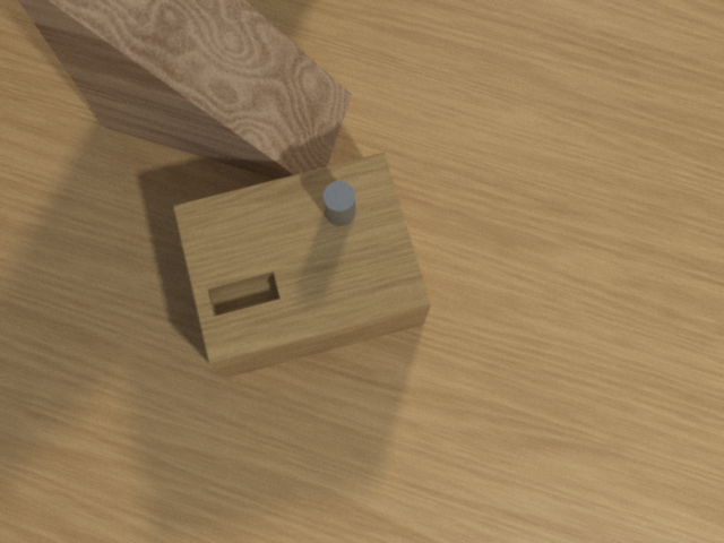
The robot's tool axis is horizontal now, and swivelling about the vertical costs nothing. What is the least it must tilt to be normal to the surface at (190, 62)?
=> Around 39°
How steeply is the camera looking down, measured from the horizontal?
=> Around 75°
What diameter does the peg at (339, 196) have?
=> Around 1.3 cm
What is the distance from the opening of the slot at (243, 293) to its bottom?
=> Around 0.9 cm
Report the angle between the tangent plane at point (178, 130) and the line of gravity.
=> Around 0°
